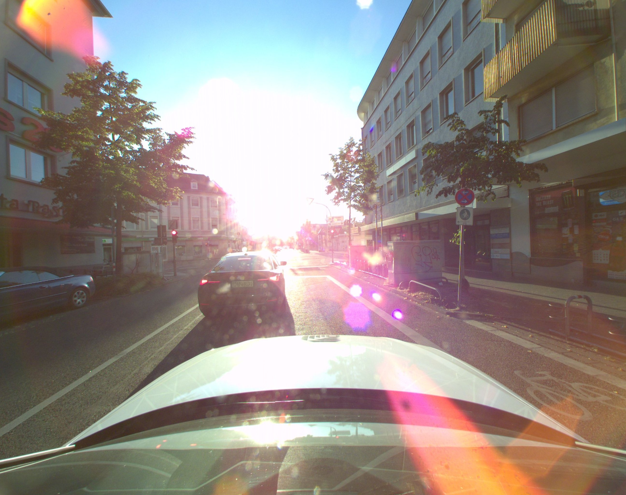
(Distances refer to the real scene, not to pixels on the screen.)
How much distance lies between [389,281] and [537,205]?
5849 mm

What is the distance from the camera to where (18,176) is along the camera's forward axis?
11.1 meters

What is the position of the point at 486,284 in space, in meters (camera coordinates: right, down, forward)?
(5.84, 1.30, 8.12)

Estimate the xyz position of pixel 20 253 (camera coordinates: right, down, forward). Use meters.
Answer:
(-12.23, 0.28, 9.66)

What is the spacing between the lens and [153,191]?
9.78 m

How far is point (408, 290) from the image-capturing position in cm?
759

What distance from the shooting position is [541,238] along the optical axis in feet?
27.2

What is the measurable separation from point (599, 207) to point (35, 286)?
15.3 m

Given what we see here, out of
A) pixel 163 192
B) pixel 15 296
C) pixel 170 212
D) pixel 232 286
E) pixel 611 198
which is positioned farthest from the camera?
pixel 170 212

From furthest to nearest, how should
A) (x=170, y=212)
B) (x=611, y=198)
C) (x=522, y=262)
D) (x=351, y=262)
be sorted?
(x=170, y=212)
(x=351, y=262)
(x=522, y=262)
(x=611, y=198)

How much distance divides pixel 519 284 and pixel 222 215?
4137 cm

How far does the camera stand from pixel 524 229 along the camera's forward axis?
350 inches

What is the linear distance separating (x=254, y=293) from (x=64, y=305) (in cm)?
627

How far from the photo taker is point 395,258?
28.9ft

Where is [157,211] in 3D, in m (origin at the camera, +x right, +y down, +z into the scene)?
(-9.06, -1.94, 13.28)

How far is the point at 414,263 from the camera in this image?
8937 millimetres

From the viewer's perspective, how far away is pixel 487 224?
11545 millimetres

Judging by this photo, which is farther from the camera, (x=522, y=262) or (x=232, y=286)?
(x=522, y=262)

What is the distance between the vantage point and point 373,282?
967 cm

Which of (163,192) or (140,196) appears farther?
(163,192)

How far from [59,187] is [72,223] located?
1.42m

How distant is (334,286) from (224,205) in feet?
123

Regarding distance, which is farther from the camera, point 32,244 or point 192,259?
point 192,259
